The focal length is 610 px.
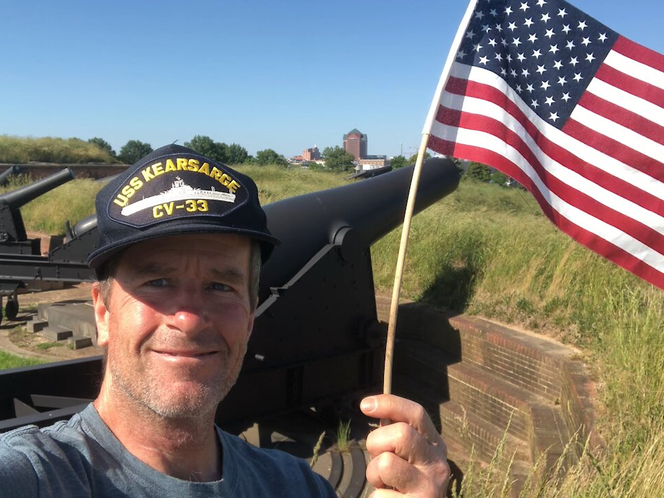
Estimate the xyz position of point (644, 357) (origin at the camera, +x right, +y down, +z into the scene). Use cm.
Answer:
(191, 66, 386)

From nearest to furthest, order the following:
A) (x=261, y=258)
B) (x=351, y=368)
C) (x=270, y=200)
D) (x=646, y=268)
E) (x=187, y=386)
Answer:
1. (x=187, y=386)
2. (x=261, y=258)
3. (x=646, y=268)
4. (x=351, y=368)
5. (x=270, y=200)

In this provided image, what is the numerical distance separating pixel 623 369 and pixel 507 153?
2.14m

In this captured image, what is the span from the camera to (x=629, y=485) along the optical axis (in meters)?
2.56

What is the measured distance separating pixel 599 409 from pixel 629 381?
243mm

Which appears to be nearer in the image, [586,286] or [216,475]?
[216,475]

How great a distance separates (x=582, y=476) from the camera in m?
2.60

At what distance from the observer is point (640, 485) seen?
2.50m

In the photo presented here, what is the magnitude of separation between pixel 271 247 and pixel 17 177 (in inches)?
806

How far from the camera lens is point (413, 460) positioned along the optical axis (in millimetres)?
1127

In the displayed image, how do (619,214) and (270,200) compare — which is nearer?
(619,214)

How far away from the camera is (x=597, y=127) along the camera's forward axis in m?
2.53

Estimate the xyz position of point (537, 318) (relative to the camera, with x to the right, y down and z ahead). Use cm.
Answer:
(186, 63, 570)

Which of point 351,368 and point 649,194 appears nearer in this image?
point 649,194

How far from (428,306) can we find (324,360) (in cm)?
211

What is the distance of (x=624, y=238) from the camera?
254 centimetres

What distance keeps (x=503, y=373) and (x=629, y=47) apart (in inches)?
129

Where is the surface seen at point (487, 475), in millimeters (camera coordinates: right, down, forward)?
(593, 864, 2377)

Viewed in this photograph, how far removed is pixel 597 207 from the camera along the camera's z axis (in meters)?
2.51

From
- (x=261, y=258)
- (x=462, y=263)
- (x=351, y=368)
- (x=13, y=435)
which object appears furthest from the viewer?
(x=462, y=263)

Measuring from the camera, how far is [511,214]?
415 inches

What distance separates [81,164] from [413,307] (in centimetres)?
2745

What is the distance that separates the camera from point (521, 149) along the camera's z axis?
2580 mm
